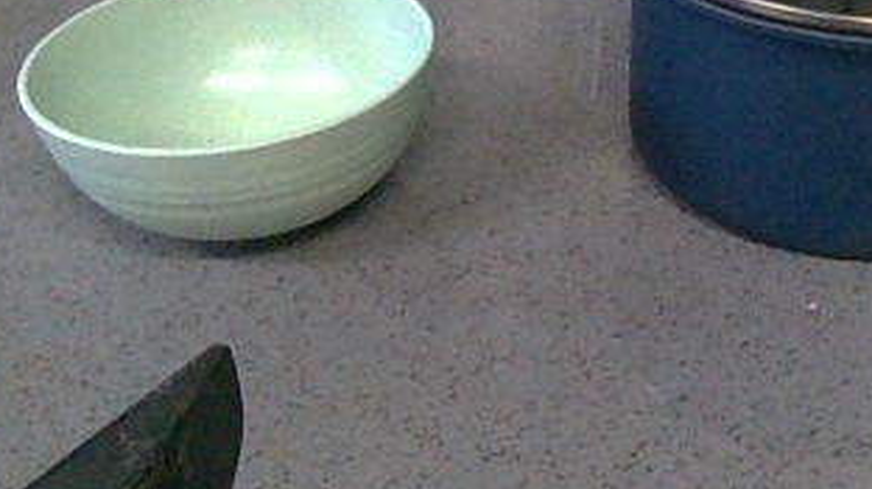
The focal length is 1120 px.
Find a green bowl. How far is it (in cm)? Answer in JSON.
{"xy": [236, 101], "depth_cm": 43.3}
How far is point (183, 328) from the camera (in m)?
0.339
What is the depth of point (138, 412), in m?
0.088
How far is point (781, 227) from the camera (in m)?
0.368
